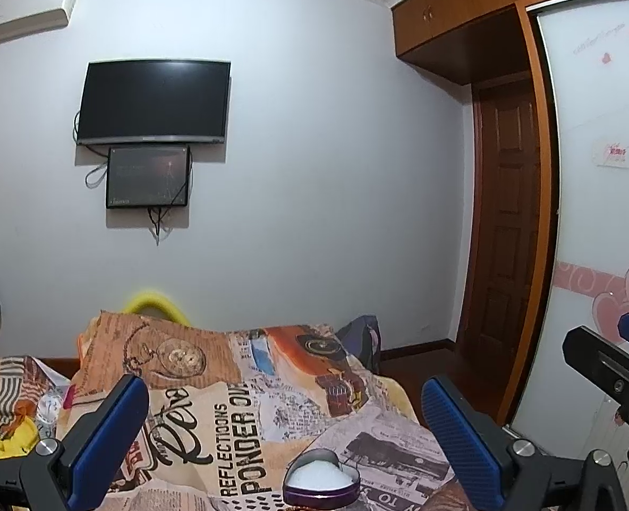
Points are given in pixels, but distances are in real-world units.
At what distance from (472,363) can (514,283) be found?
67.4 centimetres

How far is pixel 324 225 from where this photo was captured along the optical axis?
178.7 centimetres

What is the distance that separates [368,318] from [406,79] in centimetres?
156.6

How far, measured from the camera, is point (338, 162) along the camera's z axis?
1776 millimetres

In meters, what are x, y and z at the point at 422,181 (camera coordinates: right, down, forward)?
(0.709, -0.489, 2.036)

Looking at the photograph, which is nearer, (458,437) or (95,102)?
(458,437)

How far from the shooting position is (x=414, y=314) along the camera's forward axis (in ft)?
7.089

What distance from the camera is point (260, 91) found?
5.086 feet

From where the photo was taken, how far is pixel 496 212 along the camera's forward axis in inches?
77.29

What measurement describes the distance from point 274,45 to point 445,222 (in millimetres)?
1588

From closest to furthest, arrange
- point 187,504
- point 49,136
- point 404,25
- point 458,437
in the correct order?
point 458,437 → point 187,504 → point 49,136 → point 404,25

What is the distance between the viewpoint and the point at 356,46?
1.738m

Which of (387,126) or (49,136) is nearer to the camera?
(49,136)

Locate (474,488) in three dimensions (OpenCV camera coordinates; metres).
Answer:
(0.046, 0.062, 0.065)

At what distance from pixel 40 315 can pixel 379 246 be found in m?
1.953

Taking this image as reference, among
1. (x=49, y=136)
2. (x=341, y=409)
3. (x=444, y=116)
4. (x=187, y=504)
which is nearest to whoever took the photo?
(x=187, y=504)

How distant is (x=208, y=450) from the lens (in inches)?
16.49

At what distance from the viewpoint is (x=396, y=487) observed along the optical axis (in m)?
0.349

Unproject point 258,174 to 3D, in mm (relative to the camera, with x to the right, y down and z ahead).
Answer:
(-277, -413, 1603)

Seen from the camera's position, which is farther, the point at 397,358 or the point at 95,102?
the point at 397,358

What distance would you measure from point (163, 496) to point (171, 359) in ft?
1.559

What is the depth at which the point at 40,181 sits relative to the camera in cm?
114.5

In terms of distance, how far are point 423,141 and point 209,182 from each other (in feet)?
4.560
